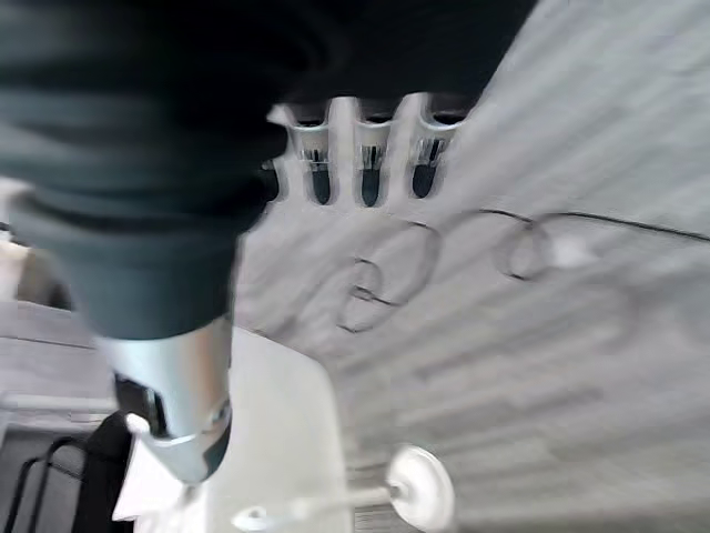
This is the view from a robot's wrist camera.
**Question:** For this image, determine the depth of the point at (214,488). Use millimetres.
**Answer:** 567 millimetres

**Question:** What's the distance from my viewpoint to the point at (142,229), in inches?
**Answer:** 2.6 inches

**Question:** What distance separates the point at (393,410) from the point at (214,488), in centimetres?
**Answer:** 39.3 centimetres

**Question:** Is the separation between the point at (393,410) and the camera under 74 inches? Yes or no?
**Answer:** yes

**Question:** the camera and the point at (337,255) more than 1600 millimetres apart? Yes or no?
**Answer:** no

